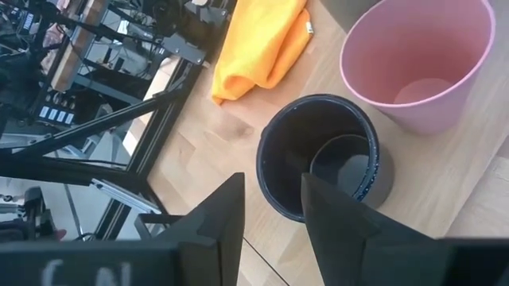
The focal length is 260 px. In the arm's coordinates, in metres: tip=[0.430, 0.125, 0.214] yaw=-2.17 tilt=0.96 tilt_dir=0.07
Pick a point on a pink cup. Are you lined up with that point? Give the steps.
Pink cup: pixel (419, 40)
Going straight down, the gripper lands at: (396, 213)
Gap right in the picture ≈ 0.053 m
Gap up in the picture ≈ 0.127 m
Picture right, in the arm's axes = (cos(yaw), sin(yaw)) = (cos(-2.17), sin(-2.17)) = (-0.564, -0.826)
Picture up, in the arm's axes = (-sin(yaw), cos(yaw)) = (0.826, -0.564)
Move = gap right * picture right + gap up * picture up = 0.053 * (-0.564, -0.826) + 0.127 * (0.826, -0.564) = (0.075, -0.115) m
New position = tip + move = (0.430, 0.125) + (0.075, -0.115) = (0.505, 0.010) m
Length of the move = sqrt(0.075^2 + (-0.115)^2) = 0.137 m
Lined up (within 0.02 m)? 0.137 >= 0.02, so no
